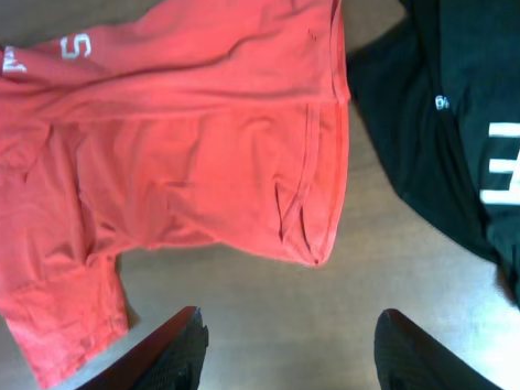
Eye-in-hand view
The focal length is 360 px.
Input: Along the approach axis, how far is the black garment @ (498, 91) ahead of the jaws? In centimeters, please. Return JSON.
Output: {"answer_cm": 31.1}
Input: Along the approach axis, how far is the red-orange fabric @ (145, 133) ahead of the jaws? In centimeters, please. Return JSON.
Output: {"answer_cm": 39.5}
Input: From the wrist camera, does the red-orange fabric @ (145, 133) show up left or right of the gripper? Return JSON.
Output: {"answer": "left"}
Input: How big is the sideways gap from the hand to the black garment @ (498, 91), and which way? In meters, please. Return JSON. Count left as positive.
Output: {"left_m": -0.216}
